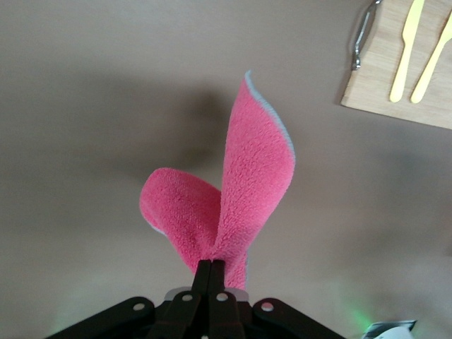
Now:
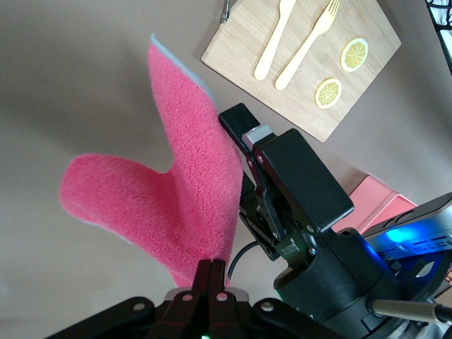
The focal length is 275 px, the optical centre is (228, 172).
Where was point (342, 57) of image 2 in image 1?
out of view
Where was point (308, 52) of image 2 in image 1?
[438, 60]
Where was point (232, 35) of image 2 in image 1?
[365, 76]
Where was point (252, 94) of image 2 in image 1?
[390, 115]
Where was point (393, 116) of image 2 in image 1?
out of view
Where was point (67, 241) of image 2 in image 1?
[260, 274]
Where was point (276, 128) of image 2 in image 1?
[418, 137]
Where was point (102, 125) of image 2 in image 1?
hidden
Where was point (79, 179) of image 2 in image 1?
moved
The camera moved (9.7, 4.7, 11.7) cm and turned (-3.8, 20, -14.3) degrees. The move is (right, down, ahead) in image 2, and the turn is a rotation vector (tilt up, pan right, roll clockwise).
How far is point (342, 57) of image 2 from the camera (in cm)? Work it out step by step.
In image 1: out of view, so can't triangulate
Estimated depth: about 51.3 cm
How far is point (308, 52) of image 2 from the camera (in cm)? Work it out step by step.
In image 1: (438, 60)
Lens distortion: small
Without the rotation = (438, 60) rotated by (3.8, -20, 14.3) degrees = (336, 97)
Shift in y = 97 - 52 = 45 px
Pixels from centre = 97 - 172 = -75 px
Depth = (focal length * move down - pixels from centre * move ahead) / shift = (275 * 4.7 - (-75) * 11.7) / 45 = (1292.5 - (-877.5)) / 45 = 2170 / 45 = 48.2 cm
